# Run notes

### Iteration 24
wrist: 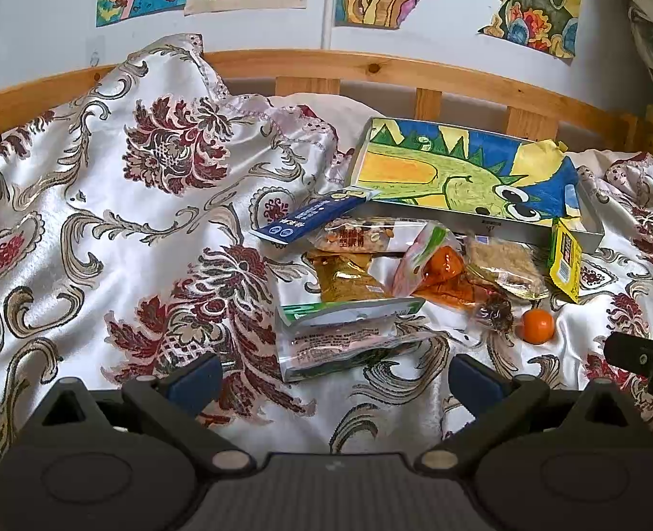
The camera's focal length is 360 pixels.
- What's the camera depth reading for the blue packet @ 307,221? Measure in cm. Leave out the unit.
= 33.4
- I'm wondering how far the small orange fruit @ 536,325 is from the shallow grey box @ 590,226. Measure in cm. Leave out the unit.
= 25.5
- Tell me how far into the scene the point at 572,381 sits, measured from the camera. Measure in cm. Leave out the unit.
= 20.0
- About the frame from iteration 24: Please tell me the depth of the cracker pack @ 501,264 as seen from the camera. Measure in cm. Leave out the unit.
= 31.5
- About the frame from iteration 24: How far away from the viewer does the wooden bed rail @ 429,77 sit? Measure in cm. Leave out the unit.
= 55.8

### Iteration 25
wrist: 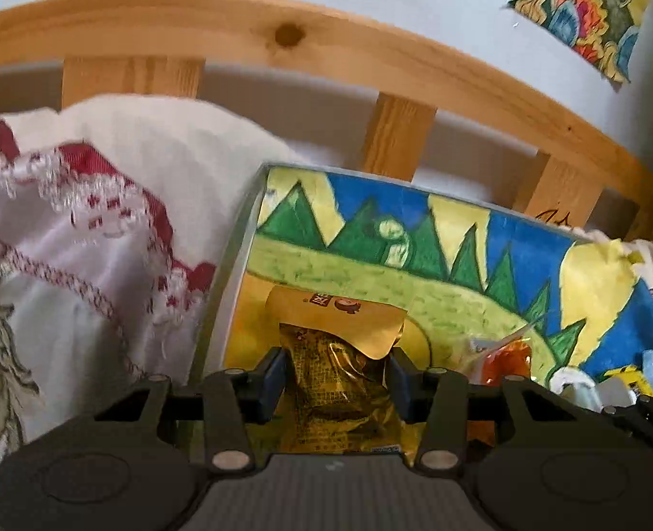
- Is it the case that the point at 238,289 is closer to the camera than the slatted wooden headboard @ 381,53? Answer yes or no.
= Yes
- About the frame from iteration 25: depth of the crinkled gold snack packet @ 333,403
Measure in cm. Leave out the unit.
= 13.5
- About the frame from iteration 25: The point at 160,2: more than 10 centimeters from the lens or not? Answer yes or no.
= Yes
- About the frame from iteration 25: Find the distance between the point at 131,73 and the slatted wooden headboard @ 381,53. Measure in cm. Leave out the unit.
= 18.6
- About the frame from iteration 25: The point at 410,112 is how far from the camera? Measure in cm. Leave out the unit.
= 26.0
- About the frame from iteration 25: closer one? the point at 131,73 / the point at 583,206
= point at 131,73
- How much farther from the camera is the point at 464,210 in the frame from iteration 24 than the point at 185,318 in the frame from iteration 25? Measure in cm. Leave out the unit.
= 25.5
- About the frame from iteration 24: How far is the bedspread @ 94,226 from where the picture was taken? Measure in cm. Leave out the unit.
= 26.9
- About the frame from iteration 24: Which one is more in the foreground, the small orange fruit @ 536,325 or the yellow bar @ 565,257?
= small orange fruit
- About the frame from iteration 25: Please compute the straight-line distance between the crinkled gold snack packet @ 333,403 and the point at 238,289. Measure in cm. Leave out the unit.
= 8.8
